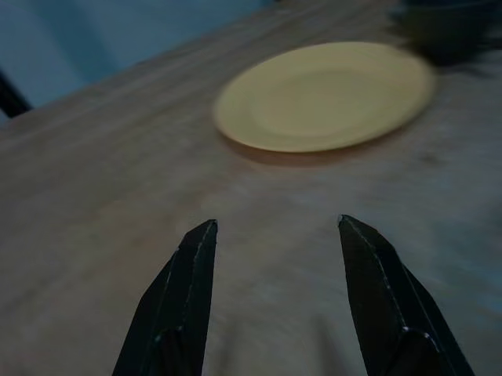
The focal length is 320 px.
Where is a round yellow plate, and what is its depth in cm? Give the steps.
Position in the image: (354, 95)
Edge pixels: (215, 118), (432, 75)
Apparent span = √((432 - 215)² + (118 - 75)²) = 221 px
Real span ≈ 21.4 cm
Depth = focal length × real span / apparent span = 320 × 21.4 / 221 = 31.0 cm
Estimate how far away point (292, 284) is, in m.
0.182
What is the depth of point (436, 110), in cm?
26.4
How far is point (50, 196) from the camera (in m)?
0.327
